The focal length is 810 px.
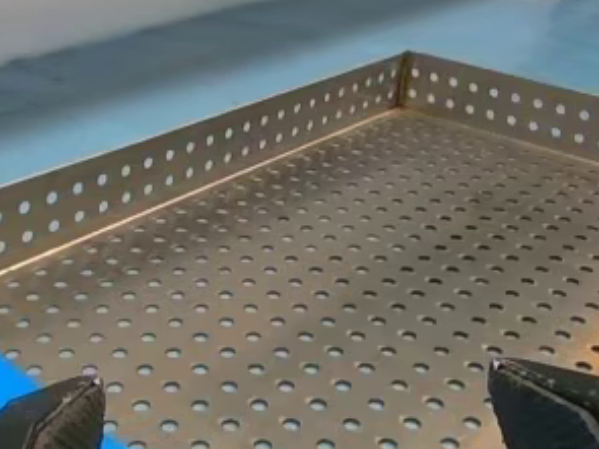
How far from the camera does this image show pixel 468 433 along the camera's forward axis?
30.4 centimetres

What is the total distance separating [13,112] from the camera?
1.894 ft

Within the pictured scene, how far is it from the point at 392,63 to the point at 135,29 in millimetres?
288

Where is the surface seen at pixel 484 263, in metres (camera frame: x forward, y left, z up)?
(0.423, -0.094, -0.021)

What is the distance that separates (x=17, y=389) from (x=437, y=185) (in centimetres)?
34.4

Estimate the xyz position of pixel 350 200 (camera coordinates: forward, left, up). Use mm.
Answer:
(478, -29, 14)

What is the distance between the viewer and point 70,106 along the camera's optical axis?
0.59 meters

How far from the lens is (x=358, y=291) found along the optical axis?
0.39 meters

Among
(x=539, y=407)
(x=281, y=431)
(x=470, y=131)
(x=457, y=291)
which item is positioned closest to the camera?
(x=539, y=407)

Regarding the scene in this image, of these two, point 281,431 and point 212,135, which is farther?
point 212,135

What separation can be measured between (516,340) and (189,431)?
15.5 cm

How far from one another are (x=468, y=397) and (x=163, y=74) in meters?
0.44

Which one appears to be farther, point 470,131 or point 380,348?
point 470,131

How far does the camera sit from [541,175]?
1.724 feet

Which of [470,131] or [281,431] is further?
[470,131]

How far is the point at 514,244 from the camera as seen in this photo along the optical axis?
442 mm

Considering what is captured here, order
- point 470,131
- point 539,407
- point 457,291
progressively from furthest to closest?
point 470,131 > point 457,291 > point 539,407

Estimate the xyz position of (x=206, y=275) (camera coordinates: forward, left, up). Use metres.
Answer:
(0.396, 0.047, -0.026)

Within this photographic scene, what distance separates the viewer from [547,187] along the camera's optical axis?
511 millimetres

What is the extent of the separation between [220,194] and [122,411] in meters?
0.20

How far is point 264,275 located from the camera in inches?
15.72

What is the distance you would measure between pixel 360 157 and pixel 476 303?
0.18 metres

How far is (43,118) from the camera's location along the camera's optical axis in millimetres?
570
